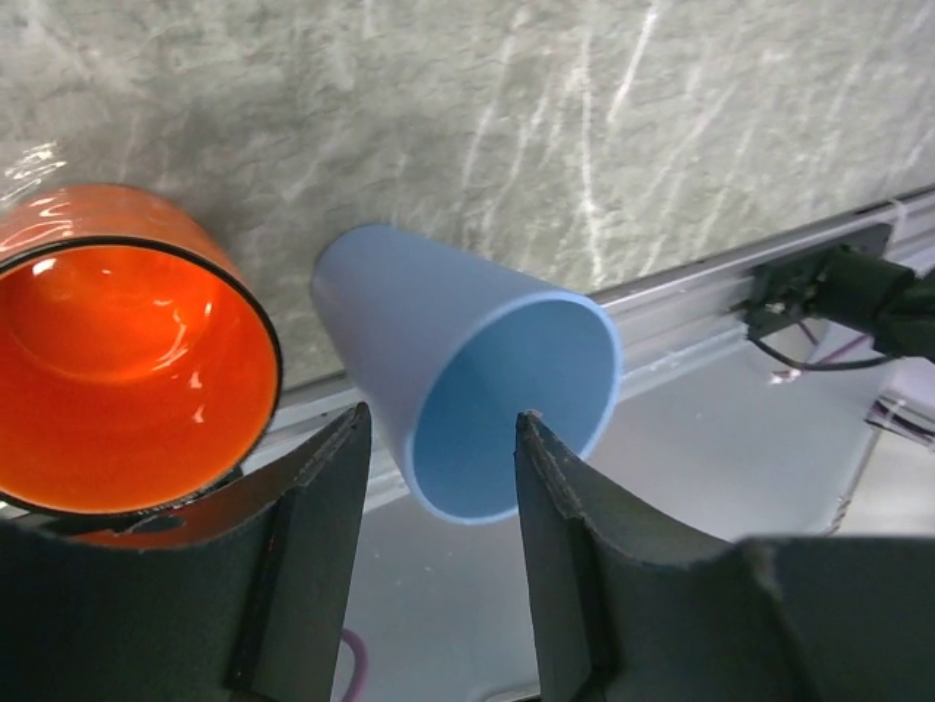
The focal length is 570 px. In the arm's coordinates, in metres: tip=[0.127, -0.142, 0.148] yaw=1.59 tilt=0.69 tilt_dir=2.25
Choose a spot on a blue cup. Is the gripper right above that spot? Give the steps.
Blue cup: pixel (453, 342)
Going straight down, the gripper lands at: (407, 389)
Offset right in the picture ≈ 0.012 m
Offset up in the picture ≈ 0.014 m
Picture right, in the arm's axes = (cos(yaw), sin(yaw)) = (cos(1.59), sin(1.59)) = (-0.019, 1.000)
Picture up, in the arm's axes = (-sin(yaw), cos(yaw)) = (-1.000, -0.019)
Move = offset right × picture right + offset up × picture up = 0.012 × (-0.019, 1.000) + 0.014 × (-1.000, -0.019) = (-0.014, 0.012) m
Target = tip + move = (0.127, -0.142) + (-0.014, 0.012) = (0.113, -0.130) m
Length of the move = √((-0.014)² + 0.012²) = 0.018 m
Lined up (within 0.02 m)? 0.018 < 0.02, so yes
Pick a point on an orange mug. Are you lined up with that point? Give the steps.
Orange mug: pixel (140, 359)
Going straight down, the gripper lands at: (407, 389)
Offset right in the picture ≈ -0.064 m
Offset up in the picture ≈ -0.025 m (measured in the arm's xy plane; from this camera angle, the point appears above the landing spot)
Picture right, in the arm's axes = (cos(yaw), sin(yaw)) = (cos(1.59), sin(1.59)) = (-0.019, 1.000)
Picture up, in the arm's axes = (-sin(yaw), cos(yaw)) = (-1.000, -0.019)
Move = offset right × picture right + offset up × picture up = -0.064 × (-0.019, 1.000) + (-0.025) × (-1.000, -0.019) = (0.026, -0.064) m
Target = tip + move = (0.127, -0.142) + (0.026, -0.064) = (0.153, -0.206) m
Length of the move = √(0.026² + (-0.064)²) = 0.069 m
Lined up (within 0.02 m)? 0.069 ≥ 0.02, so no
